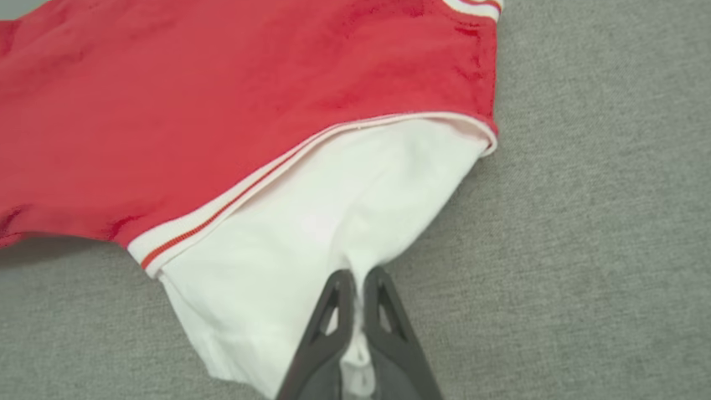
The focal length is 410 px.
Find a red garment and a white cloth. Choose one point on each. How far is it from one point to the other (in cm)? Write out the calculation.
Red garment: pixel (110, 113), depth ≈ 21.4 cm
White cloth: pixel (296, 245), depth ≈ 14.8 cm
Offset across the image ≈ 12.6 cm
Depth offset = 21.4 - 14.8 = 6.6 cm
Straight-line distance = sqrt(offset across the image^2 + depth offset^2) = sqrt(12.6^2 + 6.6^2) = 14.2 cm
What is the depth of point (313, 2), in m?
0.206
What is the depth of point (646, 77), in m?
0.173
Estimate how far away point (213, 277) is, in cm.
15.1
